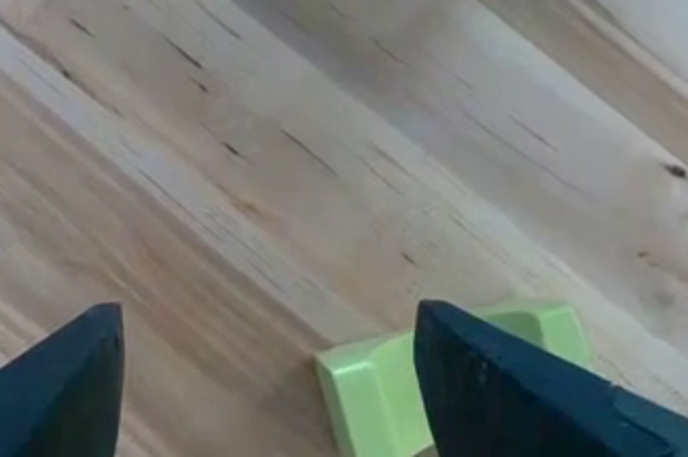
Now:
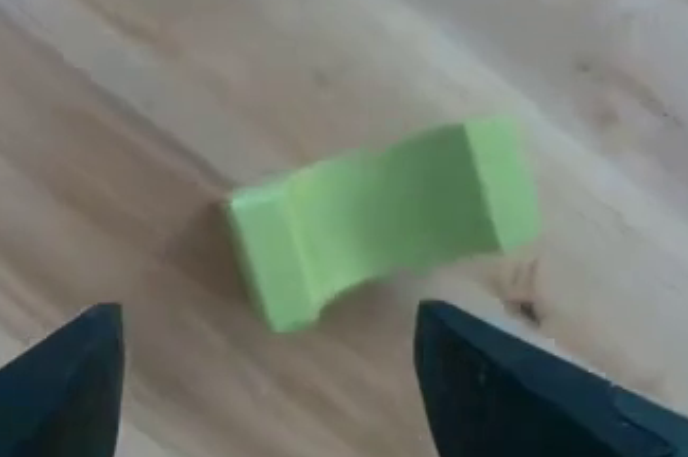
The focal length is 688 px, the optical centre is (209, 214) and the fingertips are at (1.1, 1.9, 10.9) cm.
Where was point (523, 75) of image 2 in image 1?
[588, 261]
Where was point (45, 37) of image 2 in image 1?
[174, 209]
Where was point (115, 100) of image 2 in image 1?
[229, 266]
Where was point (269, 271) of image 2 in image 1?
[362, 432]
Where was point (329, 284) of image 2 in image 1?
[413, 443]
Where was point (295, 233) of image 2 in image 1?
[382, 394]
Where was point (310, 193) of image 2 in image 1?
[395, 359]
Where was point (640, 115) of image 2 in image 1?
out of view
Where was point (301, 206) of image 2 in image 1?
[387, 370]
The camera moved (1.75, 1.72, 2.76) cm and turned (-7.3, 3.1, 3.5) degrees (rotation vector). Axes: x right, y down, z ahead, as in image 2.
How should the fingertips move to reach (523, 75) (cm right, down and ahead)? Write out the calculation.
In image 1: (588, 261)
Lens distortion: small
Without the rotation = (588, 261) rotated by (7.3, -3.1, -3.5) degrees = (541, 152)
Parallax in y = 152 - 75 = 77 px
Pixels from centre = 152 - 214 = -62 px
Depth = (focal length * move down - pixels from centre * move ahead) / parallax = (688 * 1.72 - (-62) * 2.76) / 77 = (1183.36 - (-171.12)) / 77 = 1354.48 / 77 = 17.6 cm
Right of the camera = (x - centre x) * depth / focal length = (523 - 209) * 17.6 / 688 = 8.0 cm
Down from the camera = (y - centre y) * depth / focal length = (75 - 214) * 17.6 / 688 = -3.6 cm
Offset = (right, down, depth) - fingertips = (8.0, -3.6, 17.6) - (1.1, 1.9, 10.9) = (6.9, -5.5, 6.7) cm
If I closed now, would that point be between the fingertips? no
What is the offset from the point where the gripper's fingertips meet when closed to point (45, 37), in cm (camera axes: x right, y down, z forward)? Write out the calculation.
In image 1: (174, 209)
Lens distortion: small
Without the rotation = (174, 209) rotated by (7.3, -3.1, -3.5) degrees = (133, 124)
Parallax in x = 133 - 45 = 88 px
Pixels from centre = 133 - 209 = -76 px
Depth = (focal length * move right - pixels from centre * move ahead) / parallax = (688 * 1.75 - (-76) * 2.76) / 88 = (1204 - (-209.76)) / 88 = 1413.76 / 88 = 16.1 cm
Right of the camera = (x - centre x) * depth / focal length = (45 - 209) * 16.1 / 688 = -3.8 cm
Down from the camera = (y - centre y) * depth / focal length = (37 - 214) * 16.1 / 688 = -4.1 cm
Offset = (right, down, depth) - fingertips = (-3.8, -4.1, 16.1) - (1.1, 1.9, 10.9) = (-4.9, -6.0, 5.2) cm
If I closed now, would that point be between the fingertips? no
